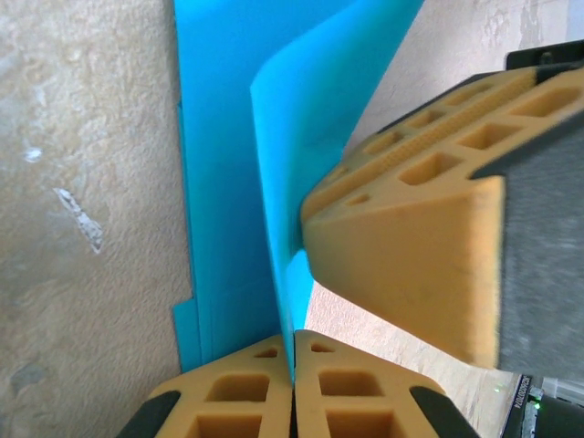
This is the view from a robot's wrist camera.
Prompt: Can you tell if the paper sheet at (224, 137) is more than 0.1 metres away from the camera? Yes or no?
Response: no

